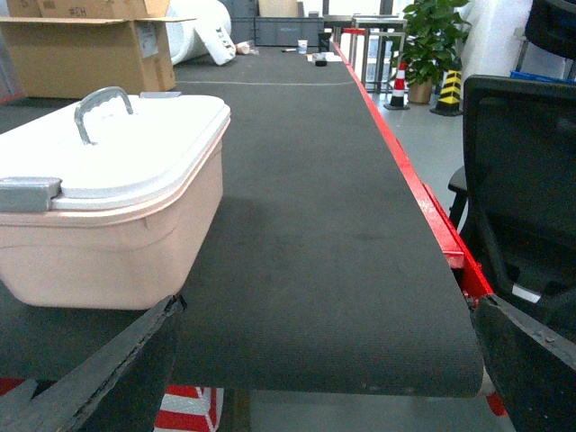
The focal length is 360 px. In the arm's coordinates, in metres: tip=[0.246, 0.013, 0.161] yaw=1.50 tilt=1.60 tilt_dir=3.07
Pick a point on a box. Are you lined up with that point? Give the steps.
Box: pixel (118, 234)
Spot straight below the gripper: below the picture
Gap right in the picture ≈ -0.161 m
Gap up in the picture ≈ 0.185 m
Picture right, in the arm's axes = (cos(yaw), sin(yaw)) = (cos(1.50), sin(1.50)) = (0.071, 0.997)
Picture up, in the arm's axes = (-sin(yaw), cos(yaw)) = (-0.997, 0.071)
Move = gap right × picture right + gap up × picture up = -0.161 × (0.071, 0.997) + 0.185 × (-0.997, 0.071) = (-0.196, -0.147) m
Goal = tip + move = (0.246, 0.013) + (-0.196, -0.147) = (0.050, -0.134) m
Distance to move = √((-0.196)² + (-0.147)²) = 0.245 m
Lined up (within 0.02 m)? 0.245 ≥ 0.02, so no
